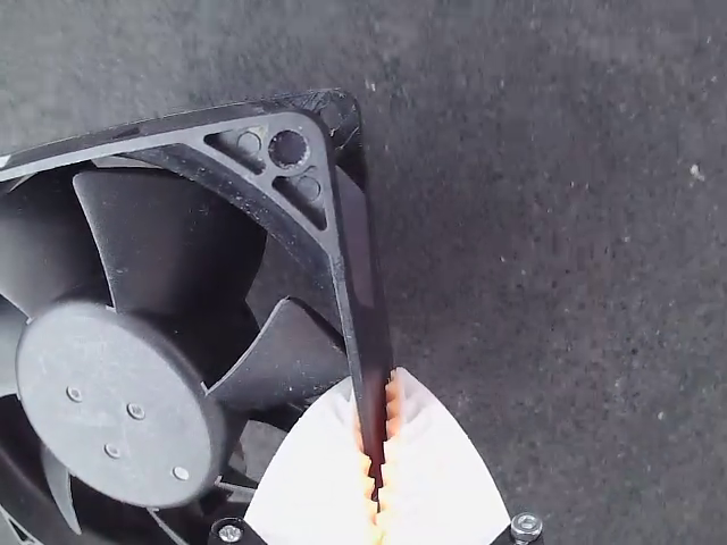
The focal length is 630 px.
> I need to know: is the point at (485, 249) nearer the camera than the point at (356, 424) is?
no
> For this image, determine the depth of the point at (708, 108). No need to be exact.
around 0.15 m
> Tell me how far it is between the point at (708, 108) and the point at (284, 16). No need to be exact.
around 0.12 m
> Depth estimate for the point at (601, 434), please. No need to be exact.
around 0.18 m
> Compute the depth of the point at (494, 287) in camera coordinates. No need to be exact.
around 0.17 m
